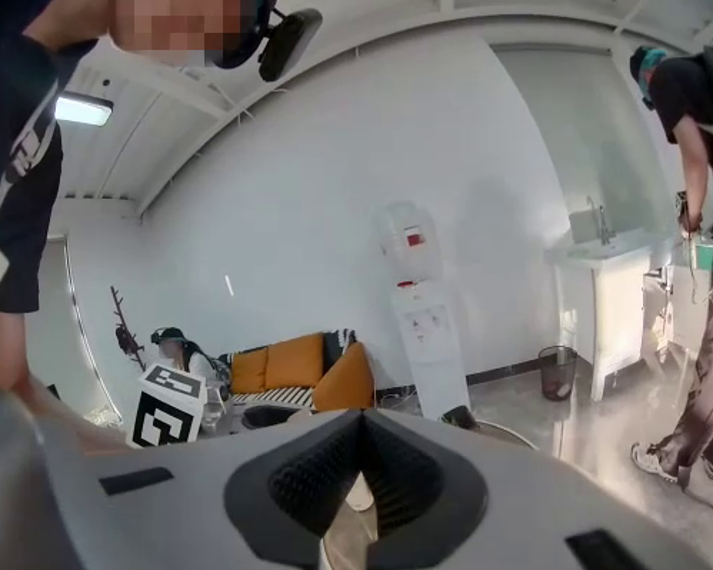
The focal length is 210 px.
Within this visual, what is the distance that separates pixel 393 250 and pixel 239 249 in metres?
1.379

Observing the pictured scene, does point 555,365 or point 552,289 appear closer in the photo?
point 555,365

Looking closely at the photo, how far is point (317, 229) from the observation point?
1.542 meters

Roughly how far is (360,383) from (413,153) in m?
1.552

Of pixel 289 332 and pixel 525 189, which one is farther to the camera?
pixel 289 332

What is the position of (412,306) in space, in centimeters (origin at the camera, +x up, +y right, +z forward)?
(-11.1, 29.3, 110.7)

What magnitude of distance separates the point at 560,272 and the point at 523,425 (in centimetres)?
92.5

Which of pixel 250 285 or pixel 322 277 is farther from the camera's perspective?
pixel 250 285

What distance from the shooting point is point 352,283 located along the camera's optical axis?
151.6 centimetres

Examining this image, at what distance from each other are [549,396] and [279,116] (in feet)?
9.153

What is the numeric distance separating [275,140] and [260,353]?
1.744m

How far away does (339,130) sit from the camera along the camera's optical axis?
1.403 metres

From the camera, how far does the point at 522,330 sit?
1204 mm

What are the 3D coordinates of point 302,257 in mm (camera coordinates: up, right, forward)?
(206, -407, 1606)

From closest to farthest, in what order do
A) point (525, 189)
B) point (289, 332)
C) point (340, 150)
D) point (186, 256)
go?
point (525, 189)
point (340, 150)
point (289, 332)
point (186, 256)

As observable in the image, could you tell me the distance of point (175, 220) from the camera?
2.043 m

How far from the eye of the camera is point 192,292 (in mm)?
2070

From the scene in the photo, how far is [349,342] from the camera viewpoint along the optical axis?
1514 millimetres

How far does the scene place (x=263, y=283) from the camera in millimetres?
1745

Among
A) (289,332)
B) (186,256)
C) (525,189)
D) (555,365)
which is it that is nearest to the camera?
(555,365)

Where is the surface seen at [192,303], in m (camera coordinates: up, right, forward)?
(-0.172, -1.833, 2.096)

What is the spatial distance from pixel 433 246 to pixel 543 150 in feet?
3.404

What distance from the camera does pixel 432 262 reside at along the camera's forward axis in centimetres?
115.5
